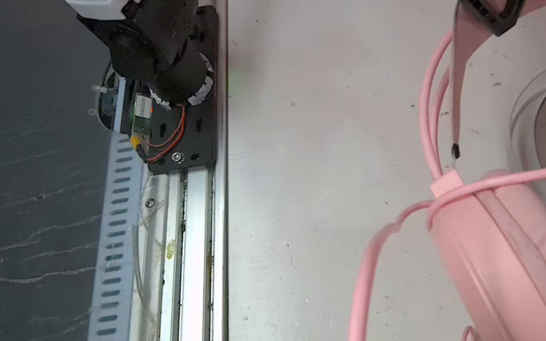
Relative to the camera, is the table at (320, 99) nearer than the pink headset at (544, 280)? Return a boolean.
false
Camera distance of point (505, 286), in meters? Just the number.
0.145
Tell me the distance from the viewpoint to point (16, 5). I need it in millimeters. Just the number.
625
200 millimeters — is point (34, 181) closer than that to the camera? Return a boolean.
false
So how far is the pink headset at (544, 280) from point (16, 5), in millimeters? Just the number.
691
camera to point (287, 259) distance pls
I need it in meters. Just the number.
0.405
